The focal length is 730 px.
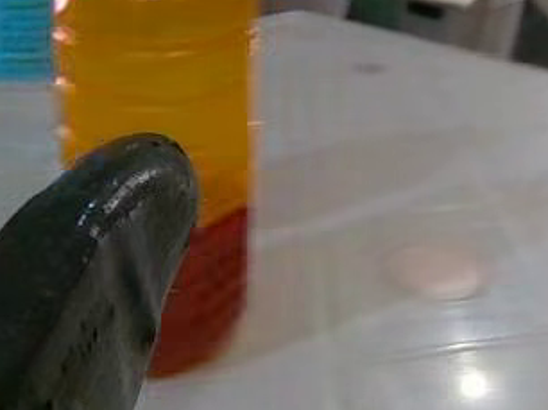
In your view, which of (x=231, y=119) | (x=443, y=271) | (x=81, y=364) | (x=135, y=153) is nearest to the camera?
(x=81, y=364)

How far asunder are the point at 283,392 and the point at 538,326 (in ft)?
0.385

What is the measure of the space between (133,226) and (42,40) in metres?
0.198

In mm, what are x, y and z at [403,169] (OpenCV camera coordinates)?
(81, -23, 449)

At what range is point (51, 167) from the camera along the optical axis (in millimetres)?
276

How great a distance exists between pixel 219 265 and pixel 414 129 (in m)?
0.287

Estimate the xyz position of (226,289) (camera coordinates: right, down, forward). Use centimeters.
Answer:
(-1.6, 2.9, 26.5)

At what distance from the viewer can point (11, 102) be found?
264mm

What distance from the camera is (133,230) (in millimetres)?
82

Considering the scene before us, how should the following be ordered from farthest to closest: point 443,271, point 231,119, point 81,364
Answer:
point 443,271 → point 231,119 → point 81,364

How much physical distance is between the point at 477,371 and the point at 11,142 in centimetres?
19.4

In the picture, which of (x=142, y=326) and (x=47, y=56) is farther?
(x=47, y=56)

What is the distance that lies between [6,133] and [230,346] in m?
0.115

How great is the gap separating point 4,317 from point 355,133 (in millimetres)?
447

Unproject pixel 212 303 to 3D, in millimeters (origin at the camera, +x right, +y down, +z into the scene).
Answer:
(-21, 33, 262)

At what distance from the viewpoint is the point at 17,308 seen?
6.5 cm

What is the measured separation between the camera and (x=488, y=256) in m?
0.359

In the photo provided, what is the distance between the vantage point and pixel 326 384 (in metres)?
0.276

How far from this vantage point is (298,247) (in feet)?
1.185

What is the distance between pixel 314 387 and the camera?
275mm

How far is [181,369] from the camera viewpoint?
27.0cm

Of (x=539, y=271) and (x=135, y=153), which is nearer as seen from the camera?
(x=135, y=153)

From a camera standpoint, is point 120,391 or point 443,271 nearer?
point 120,391
